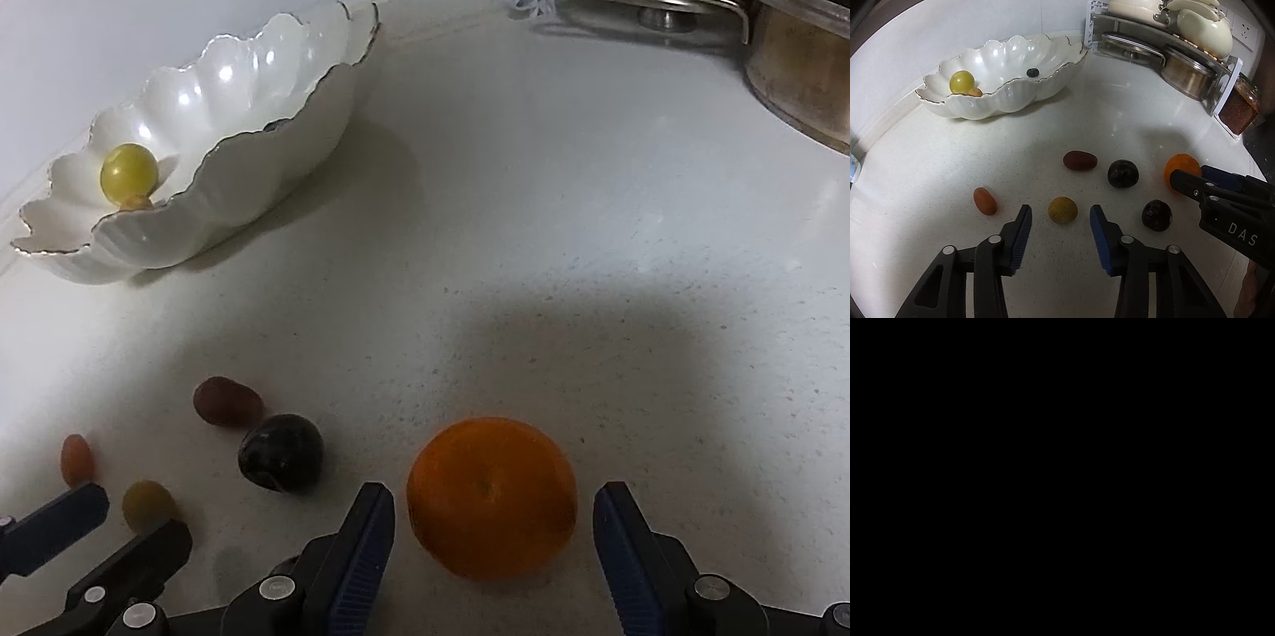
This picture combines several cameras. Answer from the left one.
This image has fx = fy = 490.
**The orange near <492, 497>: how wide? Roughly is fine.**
4 centimetres or so.

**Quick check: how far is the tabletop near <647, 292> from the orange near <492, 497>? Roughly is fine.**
That's roughly 11 centimetres.

